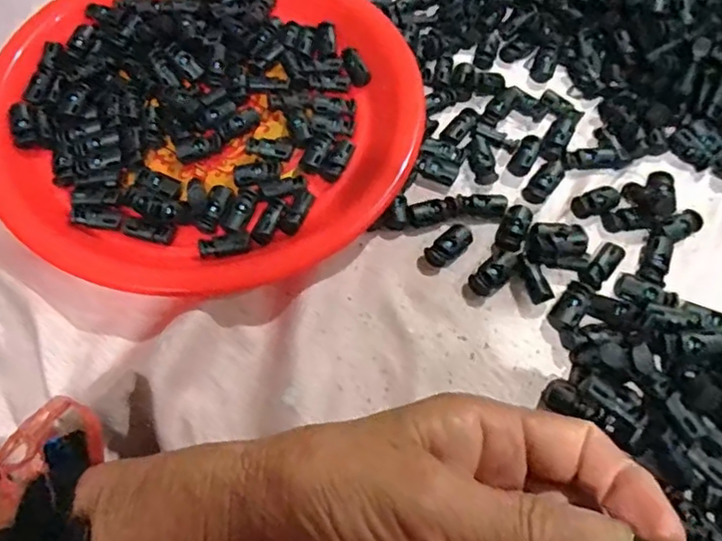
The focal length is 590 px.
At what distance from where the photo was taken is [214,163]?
338 millimetres

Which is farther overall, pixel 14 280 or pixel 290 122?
pixel 290 122

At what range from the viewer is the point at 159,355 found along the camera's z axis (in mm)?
277

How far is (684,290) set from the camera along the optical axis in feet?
1.127

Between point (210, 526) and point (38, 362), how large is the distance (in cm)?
14.2

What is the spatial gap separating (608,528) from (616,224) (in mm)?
192

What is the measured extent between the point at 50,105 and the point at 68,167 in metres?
0.049

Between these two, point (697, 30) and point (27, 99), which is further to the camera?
point (697, 30)

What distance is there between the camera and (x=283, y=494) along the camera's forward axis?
19.9 centimetres

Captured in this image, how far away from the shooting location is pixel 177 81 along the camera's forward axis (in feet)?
1.132

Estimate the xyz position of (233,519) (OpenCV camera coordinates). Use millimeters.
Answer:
(-44, 83, 206)

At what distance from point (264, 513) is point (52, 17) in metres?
0.332

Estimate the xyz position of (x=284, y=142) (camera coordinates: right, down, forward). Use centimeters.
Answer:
(-4.6, -7.6, 34.4)

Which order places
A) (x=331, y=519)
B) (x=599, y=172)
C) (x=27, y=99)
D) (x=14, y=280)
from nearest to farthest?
(x=331, y=519) < (x=14, y=280) < (x=27, y=99) < (x=599, y=172)

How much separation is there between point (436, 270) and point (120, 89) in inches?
8.69

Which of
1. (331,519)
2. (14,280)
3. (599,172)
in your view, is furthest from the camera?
(599,172)

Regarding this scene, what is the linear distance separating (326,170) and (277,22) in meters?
0.124

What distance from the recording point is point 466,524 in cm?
19.6

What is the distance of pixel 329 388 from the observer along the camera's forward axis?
0.291 m

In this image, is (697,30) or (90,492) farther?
(697,30)

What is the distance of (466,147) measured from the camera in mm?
369

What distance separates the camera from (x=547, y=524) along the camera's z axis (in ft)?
0.668

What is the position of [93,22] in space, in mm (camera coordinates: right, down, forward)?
(-176, -164, 356)
